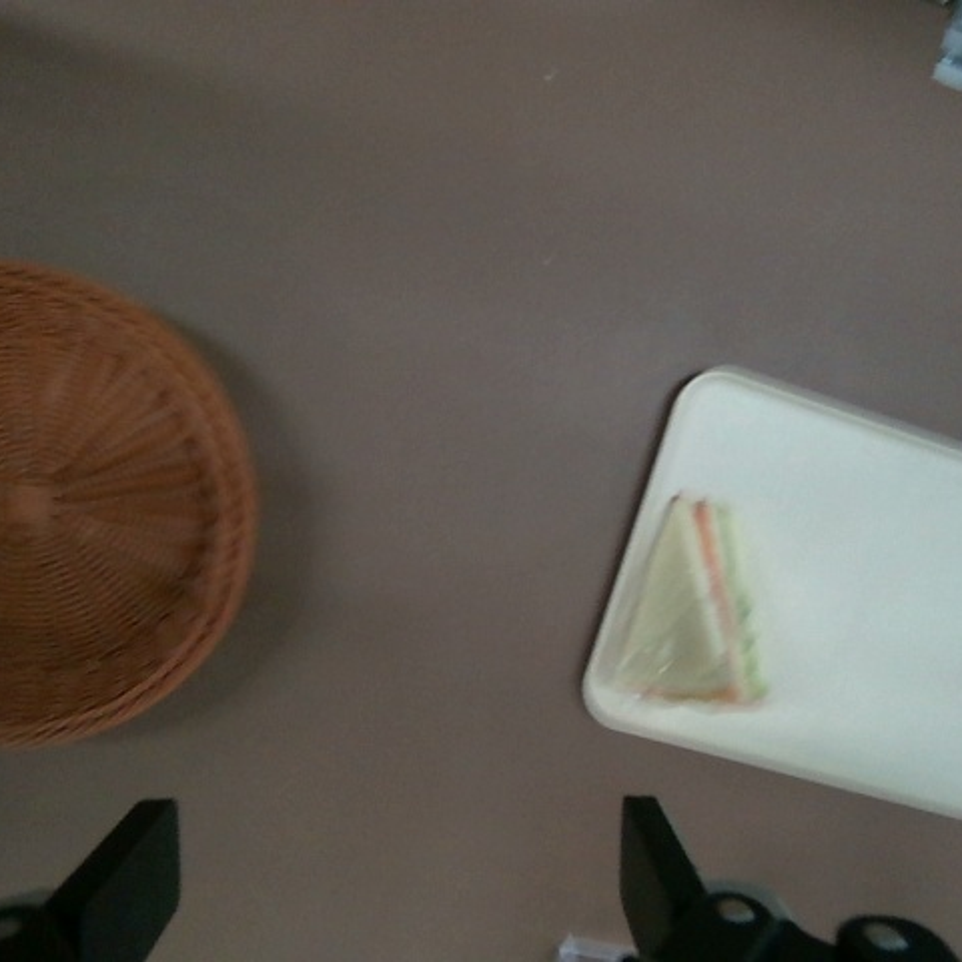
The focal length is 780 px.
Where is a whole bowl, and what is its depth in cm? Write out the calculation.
Position in the image: (33, 502)
Opposite edges: (59, 273), (59, 740)
Apparent size = 740 − 273 = 467 px
True size ≈ 28.0 cm
Depth = focal length × true size / apparent size = 780 × 28.0 / 467 = 46.8 cm
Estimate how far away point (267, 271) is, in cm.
51.1
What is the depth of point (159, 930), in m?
0.129
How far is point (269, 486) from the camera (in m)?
0.525
